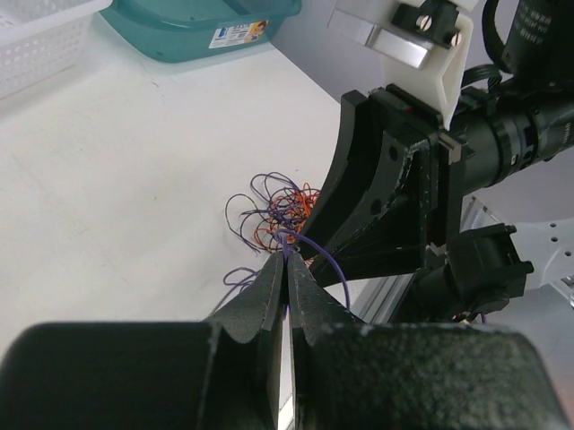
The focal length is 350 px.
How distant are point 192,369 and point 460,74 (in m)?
0.182

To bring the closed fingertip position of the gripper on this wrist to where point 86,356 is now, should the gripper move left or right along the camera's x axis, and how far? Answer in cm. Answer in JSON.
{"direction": "left", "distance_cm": 1.7}

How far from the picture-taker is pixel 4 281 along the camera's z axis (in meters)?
0.305

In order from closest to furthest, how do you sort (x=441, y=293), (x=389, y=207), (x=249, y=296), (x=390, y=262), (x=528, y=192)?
(x=249, y=296)
(x=389, y=207)
(x=390, y=262)
(x=441, y=293)
(x=528, y=192)

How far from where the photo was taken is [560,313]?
60.7 cm

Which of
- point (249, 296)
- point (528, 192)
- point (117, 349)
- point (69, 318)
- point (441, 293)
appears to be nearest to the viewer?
point (117, 349)

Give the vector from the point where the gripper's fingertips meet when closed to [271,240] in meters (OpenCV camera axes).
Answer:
(-0.021, 0.008, 0.294)

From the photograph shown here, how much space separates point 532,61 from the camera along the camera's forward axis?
18.3cm

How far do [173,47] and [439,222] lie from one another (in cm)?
47.7

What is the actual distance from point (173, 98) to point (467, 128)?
42.7cm

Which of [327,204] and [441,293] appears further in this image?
[441,293]

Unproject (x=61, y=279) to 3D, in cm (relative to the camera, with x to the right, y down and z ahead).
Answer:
(-21.2, 5.4, 32.4)

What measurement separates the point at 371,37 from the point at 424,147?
0.057 metres

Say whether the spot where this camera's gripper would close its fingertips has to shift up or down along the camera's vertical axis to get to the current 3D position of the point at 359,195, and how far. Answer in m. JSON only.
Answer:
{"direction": "up", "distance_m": 0.034}

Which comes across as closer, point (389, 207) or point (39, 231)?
point (389, 207)

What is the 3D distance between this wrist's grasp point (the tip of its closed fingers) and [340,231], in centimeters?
7.8

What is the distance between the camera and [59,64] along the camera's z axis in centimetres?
42.3

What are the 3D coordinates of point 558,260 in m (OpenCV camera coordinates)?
(0.277, 0.041, 0.358)

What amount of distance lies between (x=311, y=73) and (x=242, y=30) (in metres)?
0.211

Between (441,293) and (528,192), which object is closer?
(441,293)

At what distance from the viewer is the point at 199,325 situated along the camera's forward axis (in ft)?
0.110

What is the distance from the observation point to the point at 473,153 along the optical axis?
19.3cm

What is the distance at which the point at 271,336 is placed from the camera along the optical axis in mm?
65

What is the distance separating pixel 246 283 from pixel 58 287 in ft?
0.594

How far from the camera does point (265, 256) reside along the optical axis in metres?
0.428

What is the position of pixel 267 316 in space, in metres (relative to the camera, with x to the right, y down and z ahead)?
(-0.005, 0.022, 0.081)

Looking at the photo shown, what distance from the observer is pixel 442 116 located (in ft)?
0.578
